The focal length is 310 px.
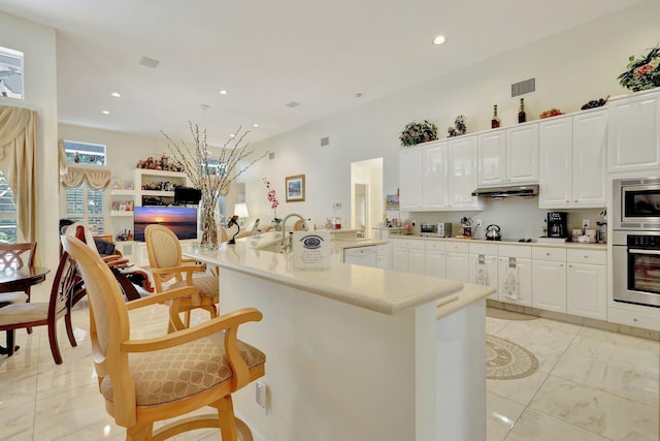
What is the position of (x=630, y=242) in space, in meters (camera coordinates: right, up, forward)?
(2.96, -0.21, 3.00)

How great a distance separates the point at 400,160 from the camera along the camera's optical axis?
5215 millimetres

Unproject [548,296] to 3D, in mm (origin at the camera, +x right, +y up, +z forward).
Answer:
(2537, -888, 3553)

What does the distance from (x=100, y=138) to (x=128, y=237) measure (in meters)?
2.60

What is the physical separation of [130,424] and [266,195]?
8169 millimetres

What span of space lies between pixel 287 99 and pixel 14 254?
4597mm

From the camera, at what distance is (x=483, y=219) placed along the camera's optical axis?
4578mm

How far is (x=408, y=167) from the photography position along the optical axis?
5082mm

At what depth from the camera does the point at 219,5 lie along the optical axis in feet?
10.7

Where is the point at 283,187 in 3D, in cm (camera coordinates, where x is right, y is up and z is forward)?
(-128, 90, 834)

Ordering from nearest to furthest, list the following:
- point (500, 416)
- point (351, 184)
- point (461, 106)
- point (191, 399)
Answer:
point (191, 399), point (500, 416), point (461, 106), point (351, 184)

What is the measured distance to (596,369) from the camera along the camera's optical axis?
242 cm

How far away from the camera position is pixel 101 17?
3.43m

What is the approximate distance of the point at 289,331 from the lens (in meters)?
1.44

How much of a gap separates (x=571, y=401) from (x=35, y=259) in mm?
5076

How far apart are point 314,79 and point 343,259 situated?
3.18m

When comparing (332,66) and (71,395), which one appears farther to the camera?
(332,66)

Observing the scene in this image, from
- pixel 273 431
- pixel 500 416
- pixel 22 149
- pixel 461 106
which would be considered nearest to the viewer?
pixel 273 431

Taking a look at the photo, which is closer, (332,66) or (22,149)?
(22,149)

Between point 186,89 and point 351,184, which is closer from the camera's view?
point 186,89

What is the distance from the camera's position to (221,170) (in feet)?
7.97

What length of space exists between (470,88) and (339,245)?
10.4 feet

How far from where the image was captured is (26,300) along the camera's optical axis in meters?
3.09
